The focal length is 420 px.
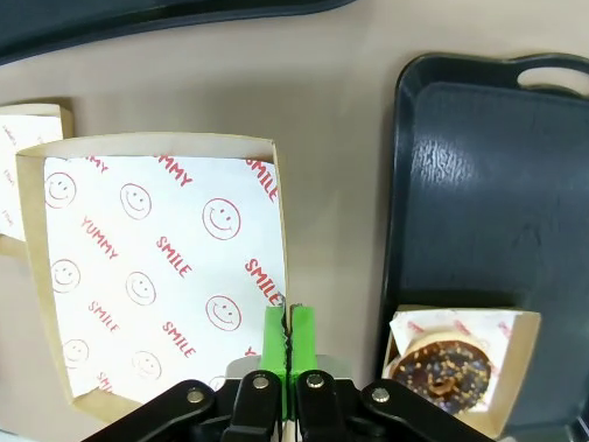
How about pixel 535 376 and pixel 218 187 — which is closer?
pixel 218 187

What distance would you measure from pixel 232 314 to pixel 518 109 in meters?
0.28

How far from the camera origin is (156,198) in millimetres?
166

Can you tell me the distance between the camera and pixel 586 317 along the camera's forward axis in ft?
1.13

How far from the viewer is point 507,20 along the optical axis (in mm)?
286

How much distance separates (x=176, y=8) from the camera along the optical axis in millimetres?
307

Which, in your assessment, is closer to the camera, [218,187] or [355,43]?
[218,187]

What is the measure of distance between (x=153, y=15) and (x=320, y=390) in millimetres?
323

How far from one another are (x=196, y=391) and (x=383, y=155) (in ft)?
0.87

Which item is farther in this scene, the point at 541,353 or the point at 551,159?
the point at 541,353

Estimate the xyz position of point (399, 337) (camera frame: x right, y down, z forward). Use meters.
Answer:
(0.085, 0.094, 0.325)

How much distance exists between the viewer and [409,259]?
13.49 inches

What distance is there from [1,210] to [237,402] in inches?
16.00

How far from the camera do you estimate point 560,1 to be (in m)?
0.27

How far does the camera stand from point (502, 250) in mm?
332

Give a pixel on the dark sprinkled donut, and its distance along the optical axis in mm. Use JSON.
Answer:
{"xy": [442, 370], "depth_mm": 332}

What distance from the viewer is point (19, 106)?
0.33m

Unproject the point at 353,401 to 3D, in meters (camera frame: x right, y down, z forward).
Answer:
(0.015, 0.046, 0.100)
